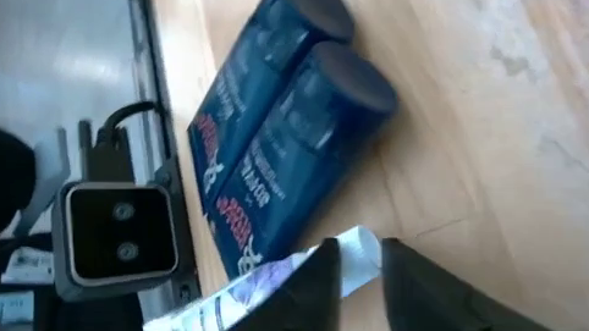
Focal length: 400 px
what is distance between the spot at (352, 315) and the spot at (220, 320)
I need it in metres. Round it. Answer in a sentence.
The real-world distance between the spot at (352, 315) and the spot at (220, 320) is approximately 0.04 metres.
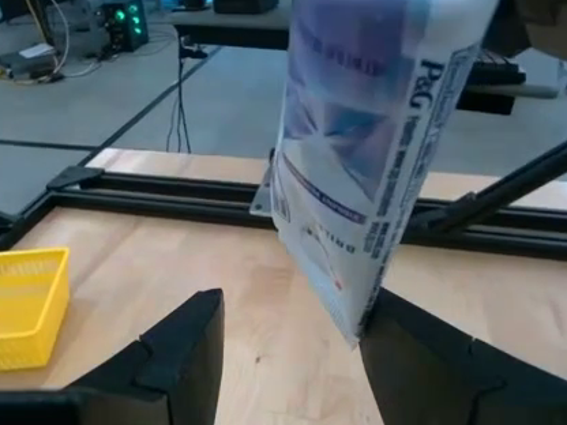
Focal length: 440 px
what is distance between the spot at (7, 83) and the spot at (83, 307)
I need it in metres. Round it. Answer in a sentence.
The real-world distance between the spot at (7, 83) and the spot at (83, 307) is approximately 4.30 metres.
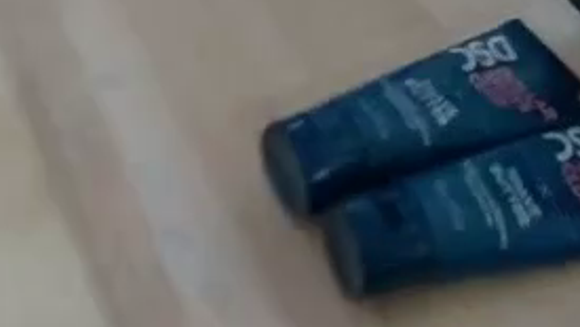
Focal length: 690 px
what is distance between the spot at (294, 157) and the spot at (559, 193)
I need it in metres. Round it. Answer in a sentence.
The real-world distance between the spot at (294, 157) and the spot at (559, 193) is approximately 0.07 metres.
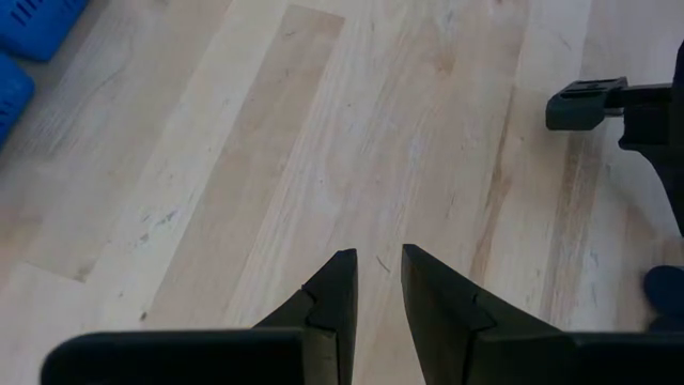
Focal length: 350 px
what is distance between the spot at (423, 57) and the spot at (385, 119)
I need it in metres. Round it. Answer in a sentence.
The real-world distance between the spot at (423, 57) and the spot at (385, 119) is approximately 0.06 metres.
